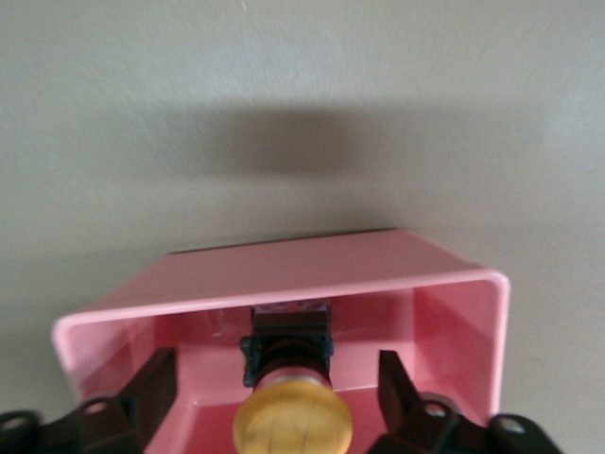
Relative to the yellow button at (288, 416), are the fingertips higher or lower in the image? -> higher
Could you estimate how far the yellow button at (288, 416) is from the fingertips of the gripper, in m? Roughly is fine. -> 0.05
